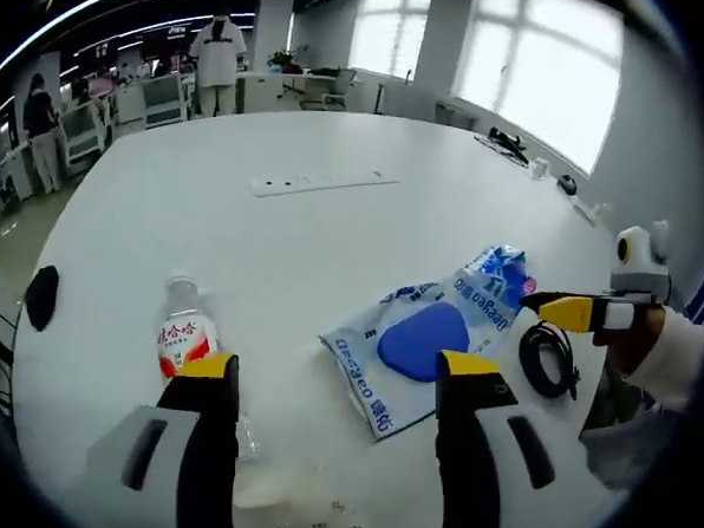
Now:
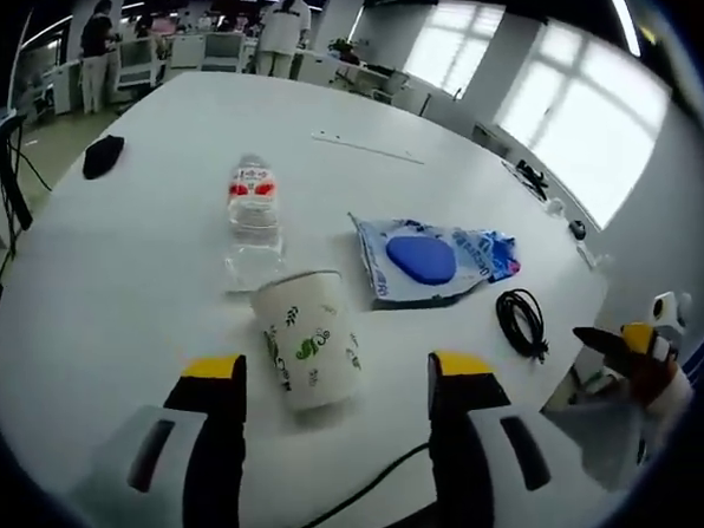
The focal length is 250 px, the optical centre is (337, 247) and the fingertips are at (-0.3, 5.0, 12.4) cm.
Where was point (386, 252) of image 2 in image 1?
[379, 356]
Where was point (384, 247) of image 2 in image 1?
[375, 351]
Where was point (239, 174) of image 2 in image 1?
[161, 334]
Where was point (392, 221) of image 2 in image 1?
[379, 304]
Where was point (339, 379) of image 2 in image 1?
out of view
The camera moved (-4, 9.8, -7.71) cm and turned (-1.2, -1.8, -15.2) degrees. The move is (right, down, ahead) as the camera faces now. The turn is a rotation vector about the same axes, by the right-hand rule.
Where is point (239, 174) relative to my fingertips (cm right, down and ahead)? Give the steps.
Same point in image 1: (161, 334)
Lens distortion: too large to triangulate
Estimated depth ≈ 22.6 cm
Right of the camera ≈ -9.7 cm
Down from the camera ≈ -7.2 cm
Offset = (right, down, depth) - fingertips = (-9.7, -7.2, 22.6) - (-0.3, 5.0, 12.4) = (-9.4, -12.2, 10.2) cm
Would closing now pinch that exact spot? no
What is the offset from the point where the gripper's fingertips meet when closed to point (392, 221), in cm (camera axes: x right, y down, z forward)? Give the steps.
Same point in image 1: (379, 304)
Lens distortion: small
Without the rotation = (379, 304) rotated by (1.2, 1.8, 15.2) degrees = (371, 309)
Parallax in y = 309 - 221 = 88 px
Pixels from centre = 309 - 247 = 62 px
Depth = (focal length × move down - pixels from centre × move ahead) / parallax = (250 × 9.8 - 62 × (-7.71)) / 88 = (2450 - (-478.02)) / 88 = 2928.02 / 88 = 33.3 cm
Right of the camera ≈ 7.5 cm
Down from the camera ≈ -3.5 cm
Offset = (right, down, depth) - fingertips = (7.5, -3.5, 33.3) - (-0.3, 5.0, 12.4) = (7.8, -8.5, 20.9) cm
Would closing now pinch that exact spot? no
